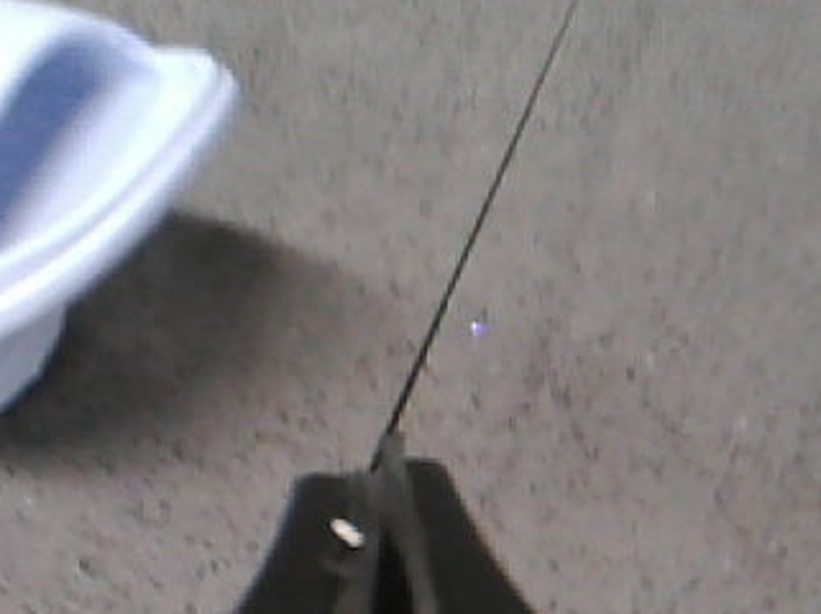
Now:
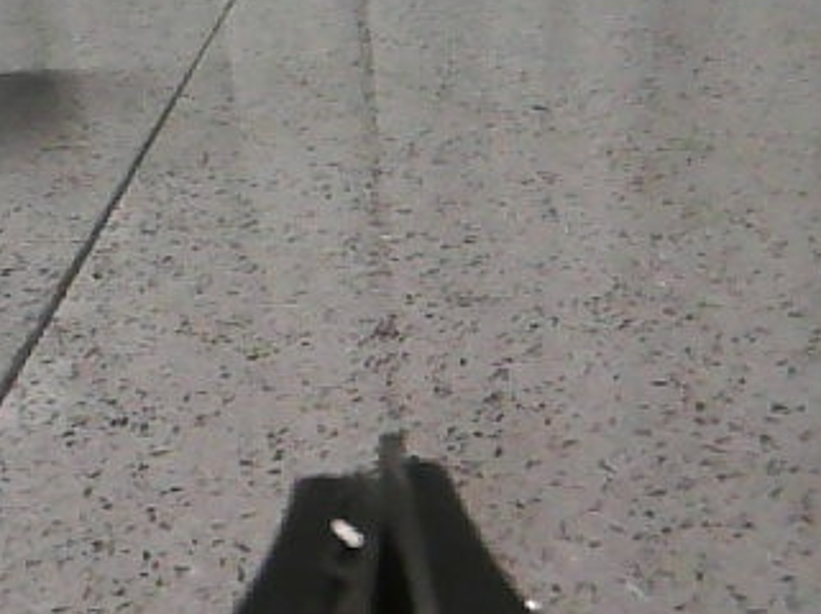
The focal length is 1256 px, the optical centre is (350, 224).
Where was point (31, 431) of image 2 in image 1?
out of view
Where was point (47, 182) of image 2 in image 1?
[254, 512]
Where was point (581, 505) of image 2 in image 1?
out of view
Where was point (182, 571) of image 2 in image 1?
out of view
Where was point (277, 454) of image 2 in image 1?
out of view
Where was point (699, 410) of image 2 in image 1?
out of view
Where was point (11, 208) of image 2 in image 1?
[209, 556]
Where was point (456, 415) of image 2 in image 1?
out of view
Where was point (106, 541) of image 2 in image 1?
out of view
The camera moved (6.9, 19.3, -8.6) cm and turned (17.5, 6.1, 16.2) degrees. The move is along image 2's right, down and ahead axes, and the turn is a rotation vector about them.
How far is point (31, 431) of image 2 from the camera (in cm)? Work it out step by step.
Same point in image 1: out of view, so can't triangulate
Depth: about 26.9 cm
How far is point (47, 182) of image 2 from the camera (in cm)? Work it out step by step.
Same point in image 1: (254, 512)
Lens distortion: small
Corrected for the turn = (254, 512) rotated by (-17.5, -6.1, -16.2) degrees = (253, 1002)
Parallax in y = 1002 - 182 = 820 px
Pixels from centre = 1002 - 224 = 778 px
Depth = (focal length * move down - pixels from centre * move ahead) / parallax = (1256 * 19.3 - 778 * (-8.6)) / 820 = (24240.8 - (-6690.8)) / 820 = 30931.6 / 820 = 37.7 cm
